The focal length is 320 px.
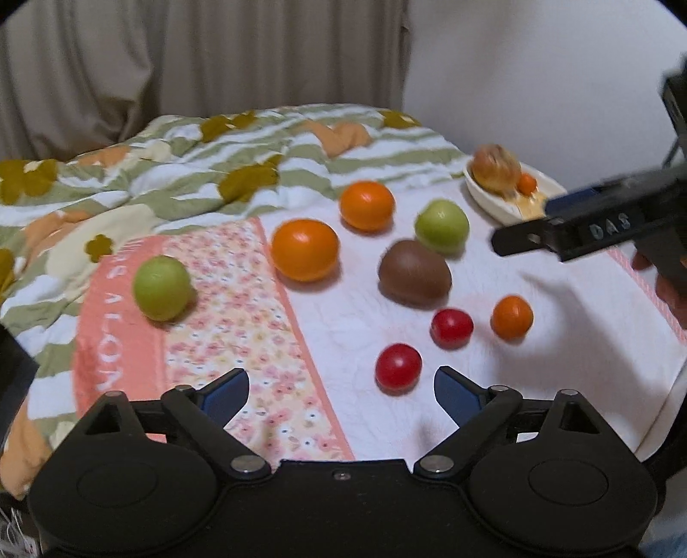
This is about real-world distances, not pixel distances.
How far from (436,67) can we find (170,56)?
41.61 inches

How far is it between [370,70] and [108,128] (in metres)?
1.186

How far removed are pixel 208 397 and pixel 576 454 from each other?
0.377 feet

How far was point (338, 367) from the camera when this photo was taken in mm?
227

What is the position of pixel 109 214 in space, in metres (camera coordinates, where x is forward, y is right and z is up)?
(0.554, -0.516, 0.186)

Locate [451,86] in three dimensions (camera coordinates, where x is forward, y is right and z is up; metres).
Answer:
(1.006, 0.421, 0.833)

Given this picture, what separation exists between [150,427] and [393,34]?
5.167ft

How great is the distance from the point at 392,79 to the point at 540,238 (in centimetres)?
145.1

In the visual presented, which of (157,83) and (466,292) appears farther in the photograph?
(157,83)

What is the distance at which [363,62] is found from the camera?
1208mm

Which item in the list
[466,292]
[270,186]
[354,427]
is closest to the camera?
[354,427]

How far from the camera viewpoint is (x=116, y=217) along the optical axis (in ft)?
1.818

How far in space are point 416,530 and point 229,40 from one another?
1.451 m

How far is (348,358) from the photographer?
0.232 metres

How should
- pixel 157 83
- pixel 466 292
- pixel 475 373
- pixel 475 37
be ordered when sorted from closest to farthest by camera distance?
pixel 475 373 → pixel 466 292 → pixel 475 37 → pixel 157 83

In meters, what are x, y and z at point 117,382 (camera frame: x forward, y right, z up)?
(0.196, -0.172, -0.063)

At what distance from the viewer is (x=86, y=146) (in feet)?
2.753

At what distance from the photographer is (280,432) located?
0.191 meters

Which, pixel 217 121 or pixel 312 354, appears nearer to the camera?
pixel 312 354

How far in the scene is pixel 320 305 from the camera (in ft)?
0.860

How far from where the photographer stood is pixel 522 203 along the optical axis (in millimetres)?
400

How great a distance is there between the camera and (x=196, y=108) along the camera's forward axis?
3.543ft

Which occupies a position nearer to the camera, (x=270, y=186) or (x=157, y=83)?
(x=270, y=186)
